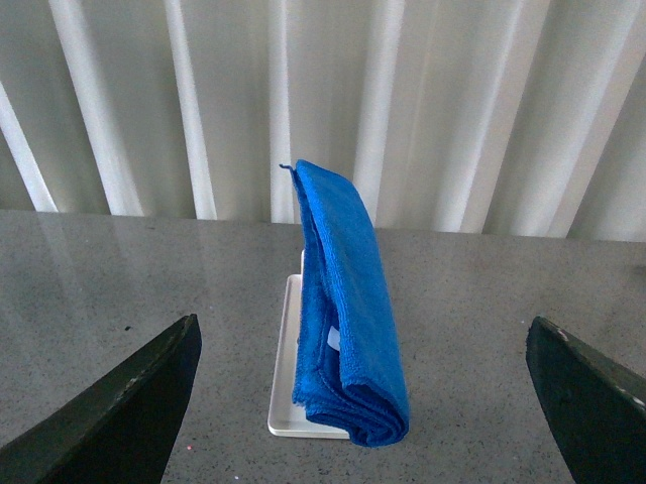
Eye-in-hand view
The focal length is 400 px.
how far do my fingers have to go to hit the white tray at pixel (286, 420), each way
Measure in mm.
Left 44mm, down 269mm and forward 175mm

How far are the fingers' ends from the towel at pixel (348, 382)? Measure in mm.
161mm

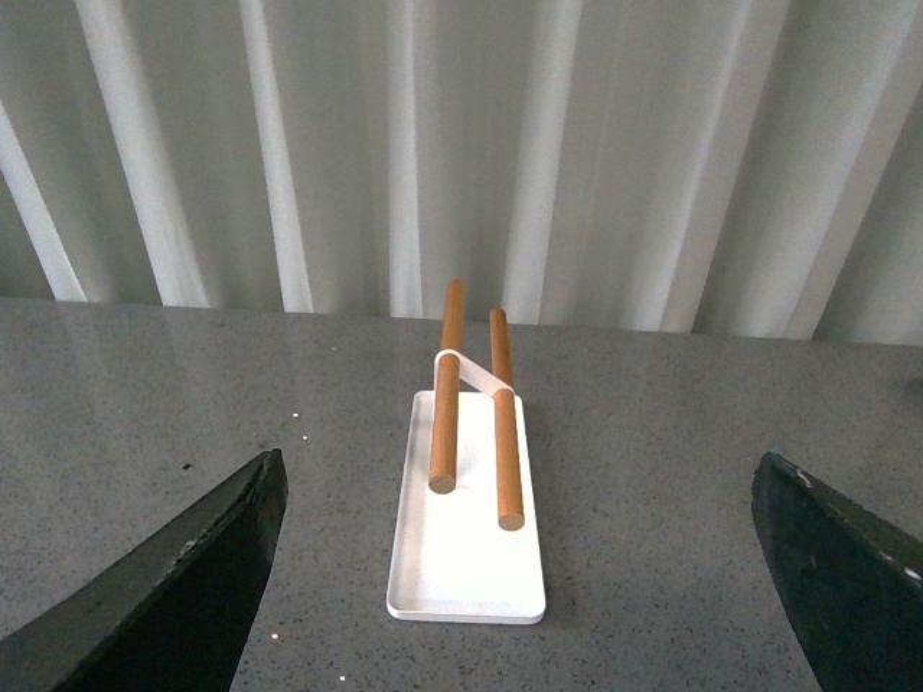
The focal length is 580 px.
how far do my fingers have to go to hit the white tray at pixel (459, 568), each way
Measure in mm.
Left 10mm, down 268mm and forward 202mm

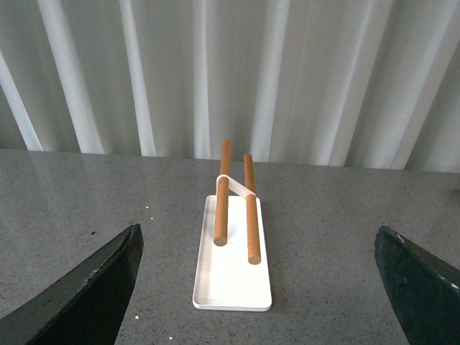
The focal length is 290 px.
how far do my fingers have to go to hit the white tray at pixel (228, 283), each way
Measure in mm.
Left 10mm, down 269mm and forward 203mm

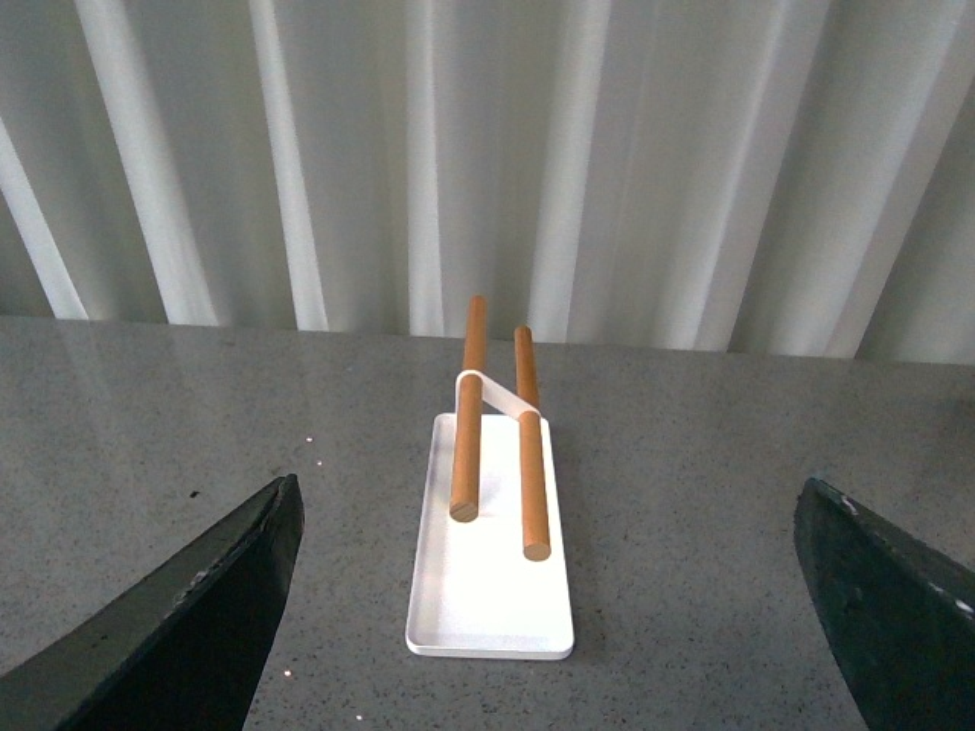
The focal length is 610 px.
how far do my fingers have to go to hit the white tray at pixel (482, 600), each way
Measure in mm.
Left 12mm, down 268mm and forward 202mm

